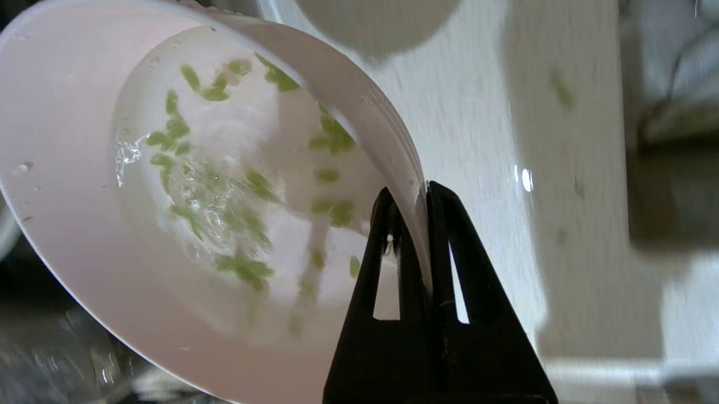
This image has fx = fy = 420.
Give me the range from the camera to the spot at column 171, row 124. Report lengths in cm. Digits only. 16.8
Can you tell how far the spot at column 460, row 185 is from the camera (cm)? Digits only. 31.6
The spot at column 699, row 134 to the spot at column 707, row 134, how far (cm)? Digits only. 0.5
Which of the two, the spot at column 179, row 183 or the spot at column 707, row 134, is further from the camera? spot at column 707, row 134
